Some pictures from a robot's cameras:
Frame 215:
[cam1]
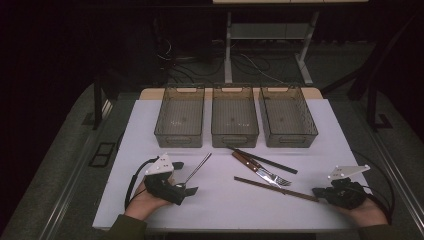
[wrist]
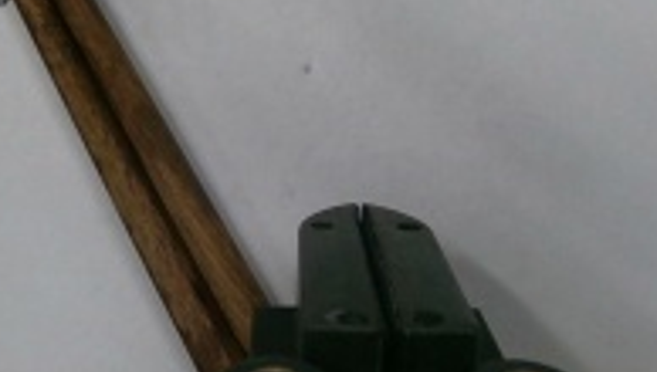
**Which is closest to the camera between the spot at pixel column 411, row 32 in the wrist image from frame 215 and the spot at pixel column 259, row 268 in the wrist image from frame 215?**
The spot at pixel column 259, row 268 in the wrist image from frame 215

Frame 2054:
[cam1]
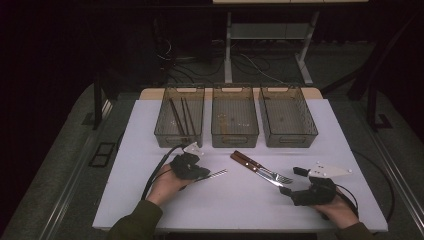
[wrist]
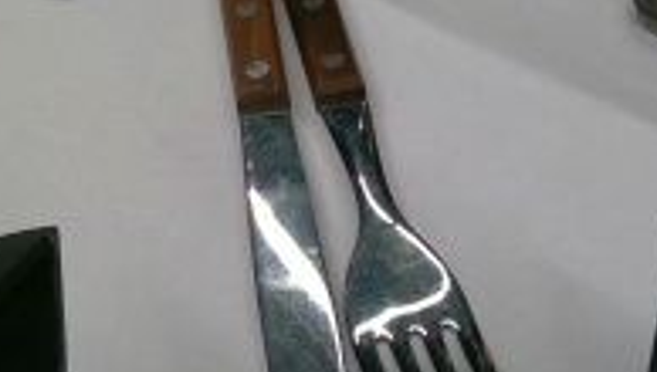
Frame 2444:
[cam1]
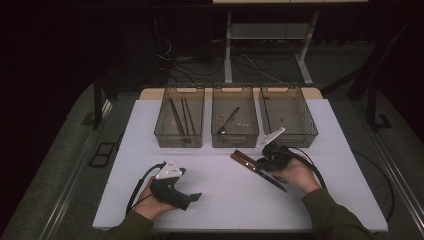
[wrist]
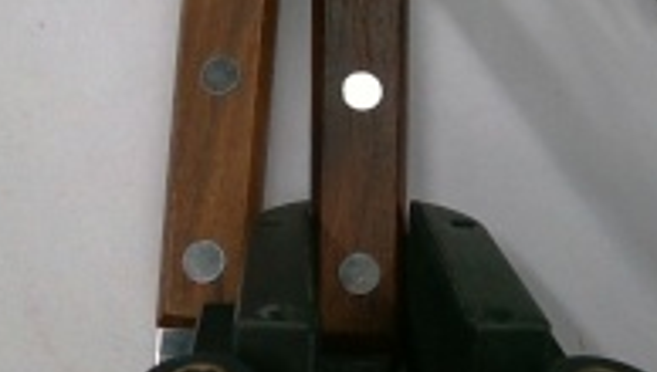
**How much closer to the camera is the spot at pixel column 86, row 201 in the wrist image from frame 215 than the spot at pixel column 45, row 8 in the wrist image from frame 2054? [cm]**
11.5 centimeters

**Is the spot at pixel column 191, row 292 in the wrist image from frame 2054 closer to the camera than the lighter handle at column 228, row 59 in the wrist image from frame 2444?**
No

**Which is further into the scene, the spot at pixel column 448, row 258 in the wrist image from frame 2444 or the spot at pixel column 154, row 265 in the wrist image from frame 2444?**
The spot at pixel column 154, row 265 in the wrist image from frame 2444

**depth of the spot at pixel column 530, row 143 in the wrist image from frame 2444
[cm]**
11.7 centimeters

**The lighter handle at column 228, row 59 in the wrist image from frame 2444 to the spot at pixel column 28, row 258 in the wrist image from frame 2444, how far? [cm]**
4.3 centimeters

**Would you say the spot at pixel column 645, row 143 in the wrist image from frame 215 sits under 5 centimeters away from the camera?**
No

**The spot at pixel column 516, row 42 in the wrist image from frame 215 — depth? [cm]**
12.4 centimeters

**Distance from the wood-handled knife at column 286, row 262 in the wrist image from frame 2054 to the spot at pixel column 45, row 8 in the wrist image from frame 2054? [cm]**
13.4 centimeters

